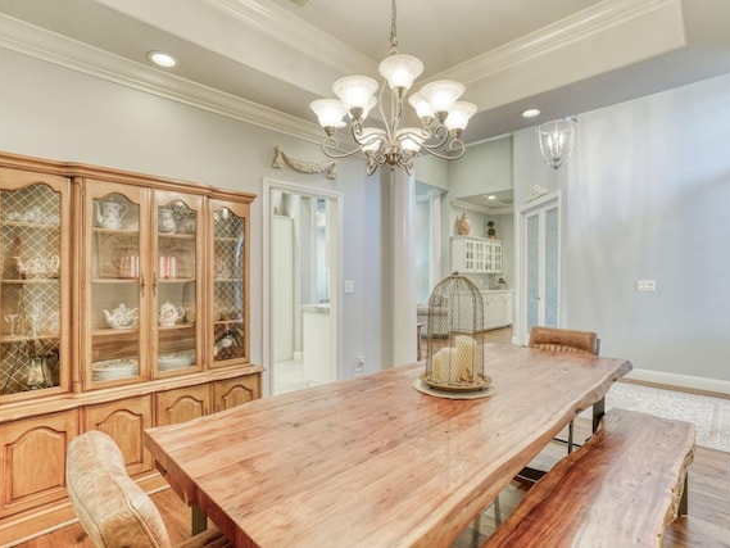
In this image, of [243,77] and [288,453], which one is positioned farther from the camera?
[243,77]

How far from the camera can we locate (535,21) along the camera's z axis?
2588 millimetres

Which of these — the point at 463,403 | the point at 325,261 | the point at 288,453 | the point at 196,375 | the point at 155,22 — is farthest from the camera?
the point at 325,261

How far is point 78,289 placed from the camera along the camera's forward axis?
2.08m

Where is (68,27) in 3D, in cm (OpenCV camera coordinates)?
(-159, -132, 212)

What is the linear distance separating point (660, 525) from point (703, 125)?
4.73 m

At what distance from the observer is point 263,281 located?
3.17m

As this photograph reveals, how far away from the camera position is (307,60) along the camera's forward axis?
278 cm

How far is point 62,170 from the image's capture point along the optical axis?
6.68 ft

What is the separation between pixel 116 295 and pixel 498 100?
293 centimetres

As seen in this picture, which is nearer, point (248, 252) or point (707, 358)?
point (248, 252)

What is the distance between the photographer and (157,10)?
6.79ft

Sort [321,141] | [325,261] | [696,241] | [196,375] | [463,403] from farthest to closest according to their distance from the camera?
1. [325,261]
2. [696,241]
3. [321,141]
4. [196,375]
5. [463,403]

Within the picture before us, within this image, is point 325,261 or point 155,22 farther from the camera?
point 325,261

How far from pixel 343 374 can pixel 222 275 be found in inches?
60.4

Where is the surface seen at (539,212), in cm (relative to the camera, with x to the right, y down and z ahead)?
(264, -93, 597)

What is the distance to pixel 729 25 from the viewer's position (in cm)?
211

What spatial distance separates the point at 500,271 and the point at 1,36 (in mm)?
9451

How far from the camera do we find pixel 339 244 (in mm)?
3674

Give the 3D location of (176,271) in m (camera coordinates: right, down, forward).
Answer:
(-1.22, -0.02, 2.55)

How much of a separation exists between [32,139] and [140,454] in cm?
186

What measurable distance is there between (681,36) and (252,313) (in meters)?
3.26

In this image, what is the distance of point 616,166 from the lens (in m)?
4.87
